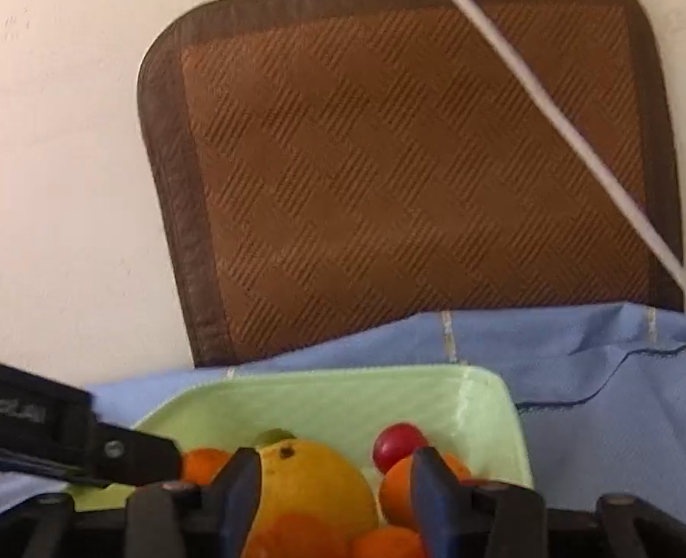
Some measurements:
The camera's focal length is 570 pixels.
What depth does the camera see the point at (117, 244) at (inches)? around 17.5 in
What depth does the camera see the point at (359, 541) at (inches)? around 6.9 in
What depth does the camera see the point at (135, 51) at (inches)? around 16.1 in
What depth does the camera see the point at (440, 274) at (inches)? around 16.0 in
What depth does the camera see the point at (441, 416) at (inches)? around 11.3 in
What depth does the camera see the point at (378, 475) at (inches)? around 11.2 in
